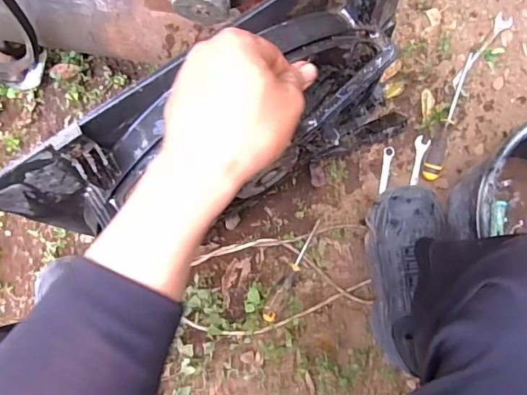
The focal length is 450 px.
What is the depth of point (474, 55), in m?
0.800
